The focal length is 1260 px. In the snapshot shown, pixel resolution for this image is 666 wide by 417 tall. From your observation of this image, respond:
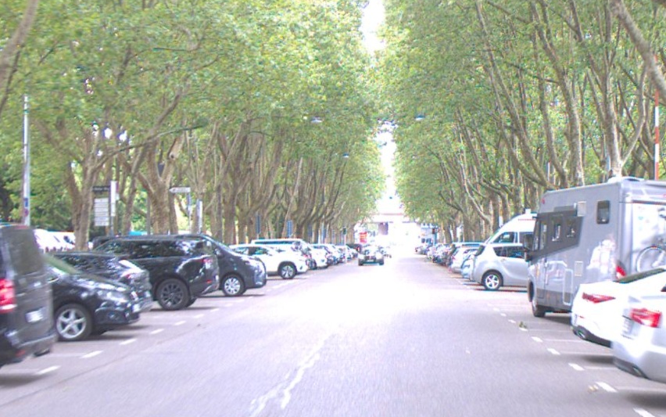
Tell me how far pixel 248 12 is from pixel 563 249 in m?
27.4

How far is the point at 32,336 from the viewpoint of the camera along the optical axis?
15279 mm

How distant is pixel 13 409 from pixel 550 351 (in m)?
9.12

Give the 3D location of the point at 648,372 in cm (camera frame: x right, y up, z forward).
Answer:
(312, -155, 1226)

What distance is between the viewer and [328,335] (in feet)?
73.3

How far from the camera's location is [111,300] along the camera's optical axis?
22639 mm

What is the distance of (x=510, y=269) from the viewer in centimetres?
4313

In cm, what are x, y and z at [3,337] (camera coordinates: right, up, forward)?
(-379, -142, 1490)

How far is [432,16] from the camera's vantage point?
53.4 meters

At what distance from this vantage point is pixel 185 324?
27.3 m

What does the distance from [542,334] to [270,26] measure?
83.6 ft

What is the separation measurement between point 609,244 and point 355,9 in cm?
4663

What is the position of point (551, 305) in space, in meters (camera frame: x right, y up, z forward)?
(4.75, -2.00, 27.15)

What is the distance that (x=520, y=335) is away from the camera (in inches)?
884

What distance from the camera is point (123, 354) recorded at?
19.4 m

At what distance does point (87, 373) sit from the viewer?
16.6 m

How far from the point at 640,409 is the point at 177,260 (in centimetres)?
2164
